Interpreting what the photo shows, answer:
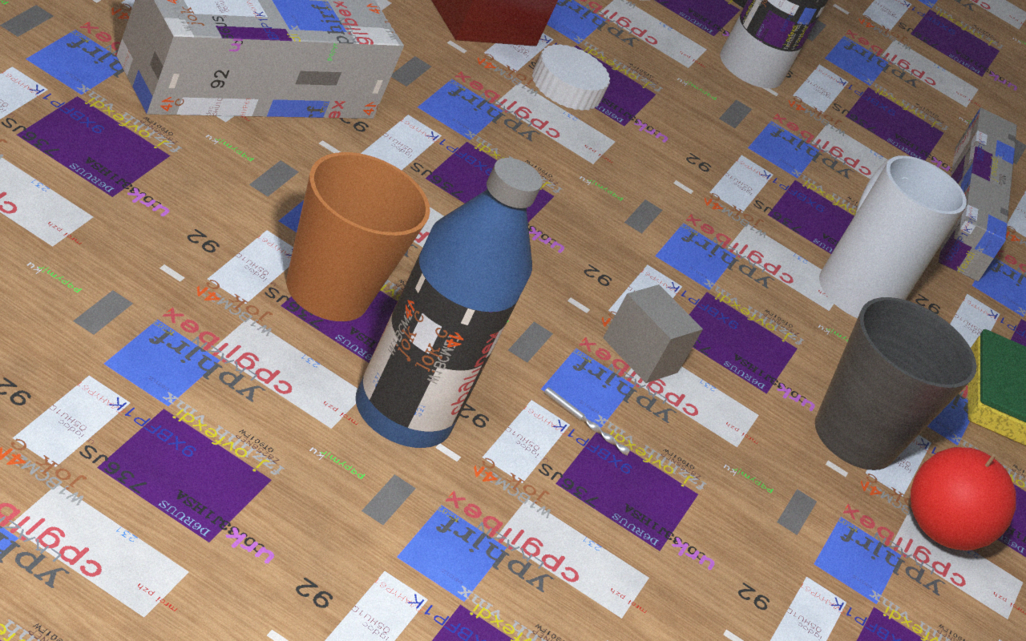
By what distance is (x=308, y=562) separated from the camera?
1269mm

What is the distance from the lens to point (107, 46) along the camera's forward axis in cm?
157.6

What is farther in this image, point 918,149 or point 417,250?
point 918,149

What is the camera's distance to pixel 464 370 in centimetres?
134.3

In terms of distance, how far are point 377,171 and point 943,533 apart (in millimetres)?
449

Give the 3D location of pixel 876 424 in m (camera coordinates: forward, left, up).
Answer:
(1.508, -0.248, -0.071)

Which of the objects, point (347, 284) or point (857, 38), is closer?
point (347, 284)

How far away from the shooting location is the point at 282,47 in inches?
60.76

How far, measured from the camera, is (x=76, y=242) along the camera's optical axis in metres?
1.403

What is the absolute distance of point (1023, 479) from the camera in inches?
63.20

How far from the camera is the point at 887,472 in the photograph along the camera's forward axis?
1549 mm

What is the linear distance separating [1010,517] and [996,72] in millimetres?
723

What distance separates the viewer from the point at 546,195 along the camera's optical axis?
1647 mm

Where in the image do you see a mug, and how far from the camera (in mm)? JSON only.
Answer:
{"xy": [892, 233], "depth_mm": 1636}

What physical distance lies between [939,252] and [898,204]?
0.627ft

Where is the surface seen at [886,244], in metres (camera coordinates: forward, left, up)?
(1.642, -0.278, 0.056)

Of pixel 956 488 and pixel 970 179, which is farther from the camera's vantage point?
pixel 970 179

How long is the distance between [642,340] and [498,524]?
21.6 centimetres

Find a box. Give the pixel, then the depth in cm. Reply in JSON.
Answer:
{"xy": [983, 192], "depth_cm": 180.7}
